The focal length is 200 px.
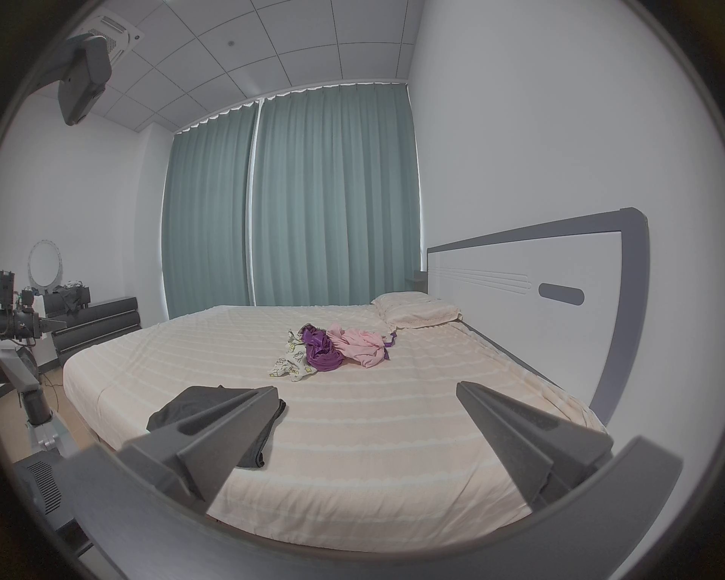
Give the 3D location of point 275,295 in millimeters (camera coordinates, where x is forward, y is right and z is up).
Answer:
(1965, -909, -57)

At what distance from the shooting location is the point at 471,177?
32.37 inches

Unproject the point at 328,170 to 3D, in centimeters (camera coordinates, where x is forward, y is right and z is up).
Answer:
(178.2, -33.8, 121.5)

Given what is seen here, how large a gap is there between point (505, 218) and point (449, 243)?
58.9cm

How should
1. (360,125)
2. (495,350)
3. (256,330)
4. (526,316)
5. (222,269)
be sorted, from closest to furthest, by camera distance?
(526,316)
(495,350)
(256,330)
(360,125)
(222,269)

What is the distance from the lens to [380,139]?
173.1 cm

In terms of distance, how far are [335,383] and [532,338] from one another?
615 mm

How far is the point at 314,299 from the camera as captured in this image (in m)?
1.963

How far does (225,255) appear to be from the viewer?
190.6 cm

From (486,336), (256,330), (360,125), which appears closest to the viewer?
(486,336)

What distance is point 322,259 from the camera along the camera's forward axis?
190.3 centimetres

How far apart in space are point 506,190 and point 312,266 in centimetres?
170.1

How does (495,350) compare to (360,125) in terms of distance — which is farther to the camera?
(360,125)

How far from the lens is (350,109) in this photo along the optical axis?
1683 mm

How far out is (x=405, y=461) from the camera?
278 millimetres

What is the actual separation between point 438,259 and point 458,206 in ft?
1.350

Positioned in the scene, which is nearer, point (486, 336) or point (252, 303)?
point (486, 336)

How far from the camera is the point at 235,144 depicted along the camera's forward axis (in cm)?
172.5

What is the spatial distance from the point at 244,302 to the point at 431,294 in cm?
191.5

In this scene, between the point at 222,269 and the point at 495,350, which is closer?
the point at 495,350

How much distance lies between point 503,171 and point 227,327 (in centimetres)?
159.7

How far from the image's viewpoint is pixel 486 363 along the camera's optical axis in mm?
586

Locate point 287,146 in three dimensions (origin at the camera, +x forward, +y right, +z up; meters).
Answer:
(1.744, -0.810, 1.553)
